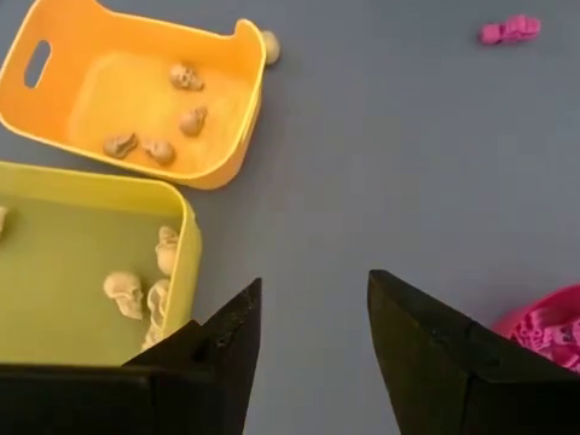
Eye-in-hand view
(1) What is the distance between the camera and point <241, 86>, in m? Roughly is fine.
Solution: 0.28 metres
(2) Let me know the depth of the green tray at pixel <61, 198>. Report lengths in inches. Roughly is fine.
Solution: 10 inches
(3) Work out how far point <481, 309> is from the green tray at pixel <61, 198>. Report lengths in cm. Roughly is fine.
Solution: 28 centimetres
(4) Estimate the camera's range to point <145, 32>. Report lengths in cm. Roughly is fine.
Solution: 26 centimetres
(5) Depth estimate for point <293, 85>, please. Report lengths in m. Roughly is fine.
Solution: 0.29 metres
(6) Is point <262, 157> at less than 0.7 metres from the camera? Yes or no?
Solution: yes
